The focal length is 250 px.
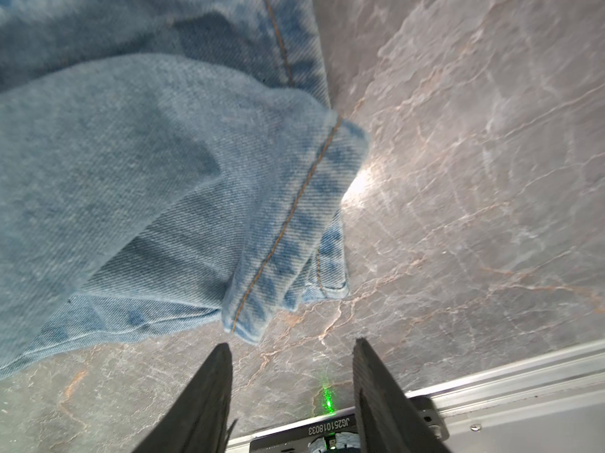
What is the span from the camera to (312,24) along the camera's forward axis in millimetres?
91

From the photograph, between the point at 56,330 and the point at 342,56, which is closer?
the point at 342,56

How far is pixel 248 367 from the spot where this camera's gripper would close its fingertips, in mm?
130

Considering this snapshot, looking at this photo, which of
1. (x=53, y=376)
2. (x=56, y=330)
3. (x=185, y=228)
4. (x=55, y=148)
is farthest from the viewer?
(x=53, y=376)

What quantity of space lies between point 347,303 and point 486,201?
3.73 inches

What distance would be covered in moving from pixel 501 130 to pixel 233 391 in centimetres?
25.3

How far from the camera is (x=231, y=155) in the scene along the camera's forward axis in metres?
0.11

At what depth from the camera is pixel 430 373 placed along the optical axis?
0.695 ft

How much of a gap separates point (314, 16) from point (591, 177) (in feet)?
0.49

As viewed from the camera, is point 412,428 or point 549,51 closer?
point 412,428

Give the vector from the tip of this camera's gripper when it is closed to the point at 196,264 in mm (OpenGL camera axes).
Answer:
(-51, 31, -34)

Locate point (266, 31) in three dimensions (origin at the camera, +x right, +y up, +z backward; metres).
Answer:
(-0.013, 0.067, -0.091)

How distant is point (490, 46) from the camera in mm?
101

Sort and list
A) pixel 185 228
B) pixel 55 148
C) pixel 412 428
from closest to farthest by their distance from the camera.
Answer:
pixel 412 428, pixel 55 148, pixel 185 228

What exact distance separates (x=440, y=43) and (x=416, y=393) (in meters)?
0.25

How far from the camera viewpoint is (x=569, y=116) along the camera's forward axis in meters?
0.12

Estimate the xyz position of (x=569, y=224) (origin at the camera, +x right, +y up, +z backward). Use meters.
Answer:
(0.144, 0.001, -0.144)

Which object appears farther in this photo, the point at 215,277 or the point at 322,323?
the point at 322,323

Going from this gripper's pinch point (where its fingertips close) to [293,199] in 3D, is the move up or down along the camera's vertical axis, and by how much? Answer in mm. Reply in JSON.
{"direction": "up", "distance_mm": 60}

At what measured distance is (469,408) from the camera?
0.807 feet

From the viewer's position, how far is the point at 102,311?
148 millimetres

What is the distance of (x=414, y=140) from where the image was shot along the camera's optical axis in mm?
118

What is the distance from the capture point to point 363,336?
7.38 inches

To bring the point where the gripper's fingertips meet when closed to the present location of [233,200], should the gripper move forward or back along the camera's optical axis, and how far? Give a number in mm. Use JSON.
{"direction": "forward", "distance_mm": 23}

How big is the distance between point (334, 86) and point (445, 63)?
4.4 centimetres

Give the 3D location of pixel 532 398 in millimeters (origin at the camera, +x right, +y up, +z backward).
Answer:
(203, -141, -237)

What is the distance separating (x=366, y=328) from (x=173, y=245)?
137mm
